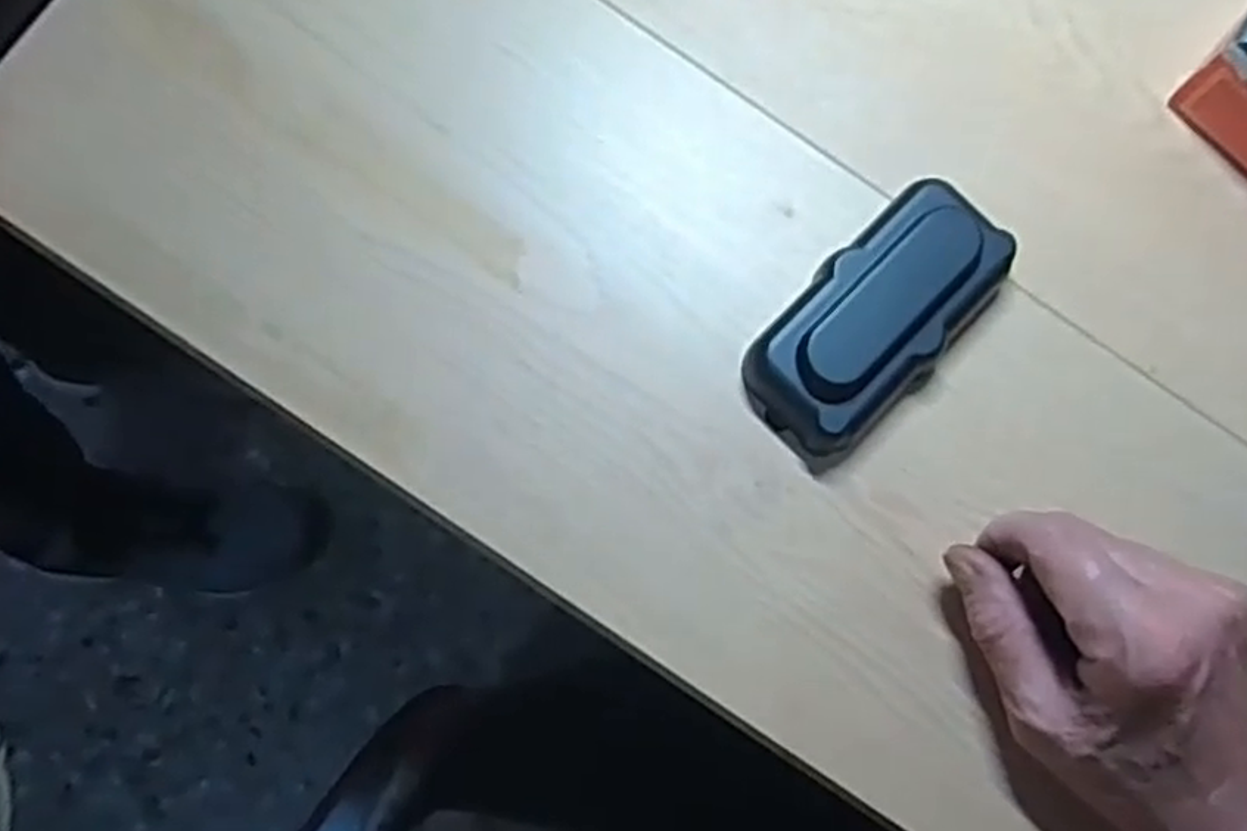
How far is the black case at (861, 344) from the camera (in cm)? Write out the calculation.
Opposite edges: (770, 428), (984, 214)
Physical size ≈ 11.0 cm
Size in the image = √((984 - 770)² + (428 - 214)²) = 303 px
Focal length ≈ 1040 px
Distance = focal length · physical size / size in the image = 1040 · 11.0 / 303 = 37.8 cm
